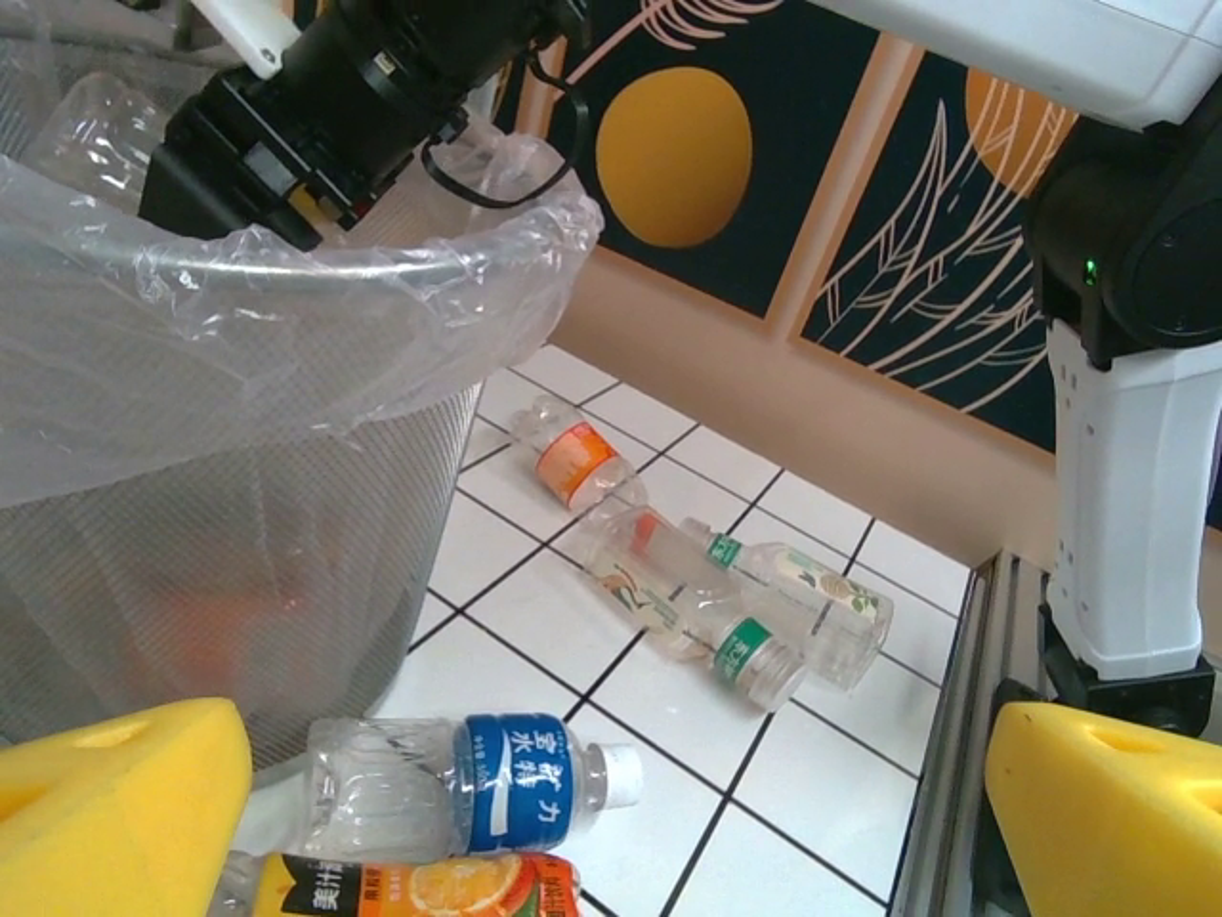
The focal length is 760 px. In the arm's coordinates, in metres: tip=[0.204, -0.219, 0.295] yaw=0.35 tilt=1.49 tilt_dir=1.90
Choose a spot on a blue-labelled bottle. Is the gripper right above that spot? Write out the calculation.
Blue-labelled bottle: pixel (461, 780)
Spot straight below the gripper: below the picture
Offset right in the picture ~ -0.009 m
Offset up in the picture ~ 0.154 m
Picture right, in the arm's axes = (cos(yaw), sin(yaw)) = (cos(0.35), sin(0.35)) = (0.939, 0.343)
Picture up, in the arm's axes = (-sin(yaw), cos(yaw)) = (-0.343, 0.939)
Move = offset right * picture right + offset up * picture up = -0.009 * (0.939, 0.343) + 0.154 * (-0.343, 0.939) = (-0.061, 0.142) m
New position = tip + move = (0.204, -0.219) + (-0.061, 0.142) = (0.143, -0.077) m
Length of the move = sqrt((-0.061)**2 + 0.142**2) = 0.155 m
Lined up (within 0.02 m)? 0.155 >= 0.02, so no
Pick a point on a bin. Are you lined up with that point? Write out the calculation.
Bin: pixel (430, 459)
Spot straight below the gripper: below the picture
Offset right in the picture ~ -0.052 m
Offset up in the picture ~ 0.203 m
Picture right, in the arm's axes = (cos(yaw), sin(yaw)) = (cos(0.35), sin(0.35)) = (0.939, 0.343)
Picture up, in the arm's axes = (-sin(yaw), cos(yaw)) = (-0.343, 0.939)
Move = offset right * picture right + offset up * picture up = -0.052 * (0.939, 0.343) + 0.203 * (-0.343, 0.939) = (-0.118, 0.173) m
New position = tip + move = (0.204, -0.219) + (-0.118, 0.173) = (0.086, -0.046) m
Length of the move = sqrt((-0.118)**2 + 0.173**2) = 0.209 m
Lined up (within 0.02 m)? 0.209 >= 0.02, so no
